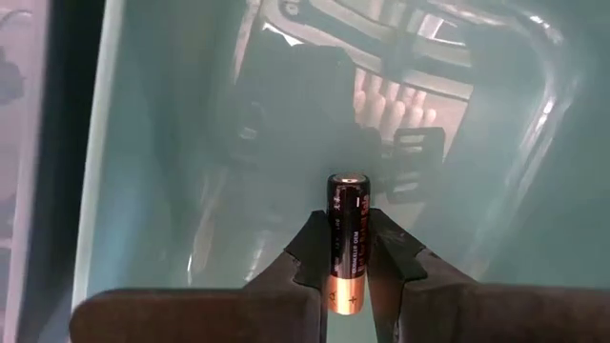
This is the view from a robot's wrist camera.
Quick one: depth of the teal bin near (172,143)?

~0.090 meters

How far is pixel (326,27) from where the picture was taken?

~0.093 meters

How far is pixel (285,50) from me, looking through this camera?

~0.095 meters

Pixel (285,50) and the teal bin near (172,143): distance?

~0.044 meters

